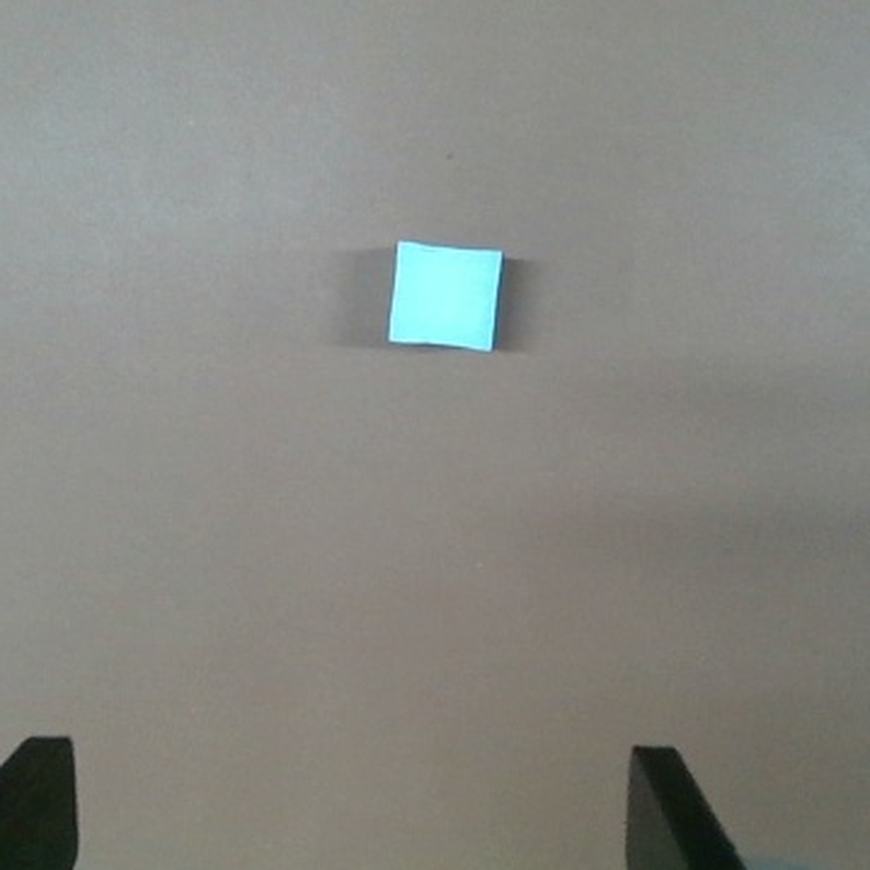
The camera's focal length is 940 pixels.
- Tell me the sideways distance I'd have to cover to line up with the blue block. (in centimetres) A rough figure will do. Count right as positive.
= +3
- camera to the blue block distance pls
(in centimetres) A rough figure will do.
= 55
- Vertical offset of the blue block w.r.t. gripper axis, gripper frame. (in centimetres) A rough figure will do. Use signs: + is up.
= +12
